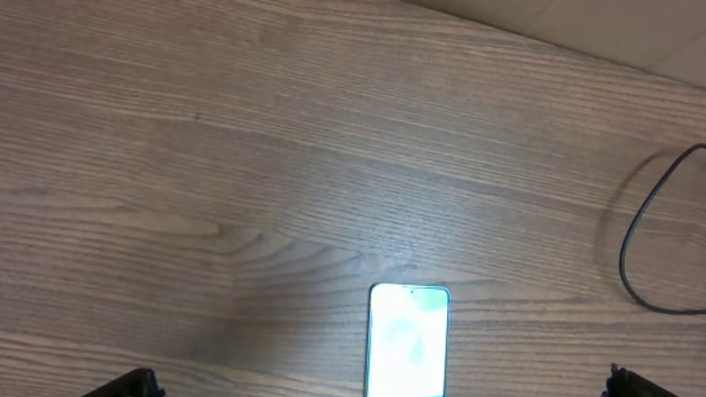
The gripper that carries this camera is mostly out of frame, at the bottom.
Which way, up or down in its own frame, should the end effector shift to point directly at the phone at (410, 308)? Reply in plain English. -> To aim directly at the phone at (410, 308), the end effector must shift, in its own frame, down.
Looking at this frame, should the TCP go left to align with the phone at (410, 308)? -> No.
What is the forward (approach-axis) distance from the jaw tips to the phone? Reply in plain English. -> The forward offset of the phone from the gripper's fingertips along the gripper's pointing direction is 26.5 cm.
